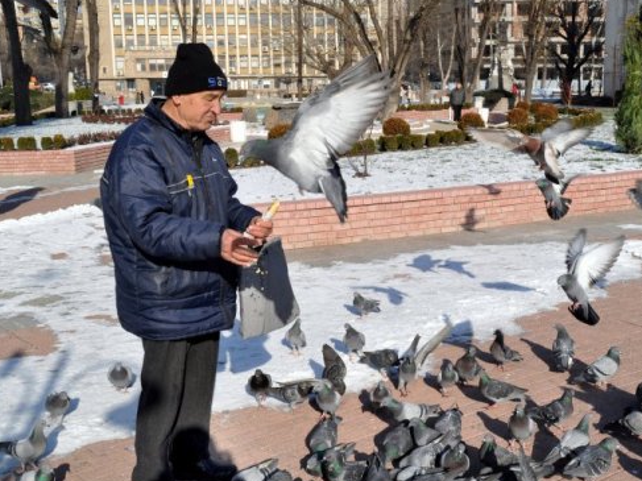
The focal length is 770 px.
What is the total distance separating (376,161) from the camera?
15.3 meters

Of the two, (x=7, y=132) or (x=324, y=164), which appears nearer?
(x=324, y=164)

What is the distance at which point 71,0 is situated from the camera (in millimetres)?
27802

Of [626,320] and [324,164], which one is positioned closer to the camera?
[324,164]

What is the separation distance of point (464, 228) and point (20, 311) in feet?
18.6

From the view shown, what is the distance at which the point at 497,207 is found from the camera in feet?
33.4

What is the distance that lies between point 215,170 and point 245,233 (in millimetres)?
535

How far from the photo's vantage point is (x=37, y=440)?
3.68 meters

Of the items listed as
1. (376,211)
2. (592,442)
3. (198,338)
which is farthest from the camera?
(376,211)

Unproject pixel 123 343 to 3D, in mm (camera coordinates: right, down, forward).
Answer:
(-1467, 764, 5741)

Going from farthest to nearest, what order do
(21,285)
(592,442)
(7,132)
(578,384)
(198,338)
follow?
(7,132) > (21,285) > (578,384) > (592,442) > (198,338)

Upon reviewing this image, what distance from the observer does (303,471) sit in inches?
150

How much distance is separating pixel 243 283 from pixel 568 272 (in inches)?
133

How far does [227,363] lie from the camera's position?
5.31 meters

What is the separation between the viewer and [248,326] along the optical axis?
11.0 ft

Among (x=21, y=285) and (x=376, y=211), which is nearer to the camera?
(x=21, y=285)

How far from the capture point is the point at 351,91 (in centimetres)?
355

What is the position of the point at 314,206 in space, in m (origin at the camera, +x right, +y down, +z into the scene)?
(-0.08, -0.40, 8.99)

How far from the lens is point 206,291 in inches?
121

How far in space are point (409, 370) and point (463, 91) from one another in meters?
25.1

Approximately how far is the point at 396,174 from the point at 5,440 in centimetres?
1013

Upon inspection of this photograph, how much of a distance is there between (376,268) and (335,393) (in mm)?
3900

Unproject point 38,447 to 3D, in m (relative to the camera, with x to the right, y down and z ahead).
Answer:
(-1.34, 0.98, 3.69)
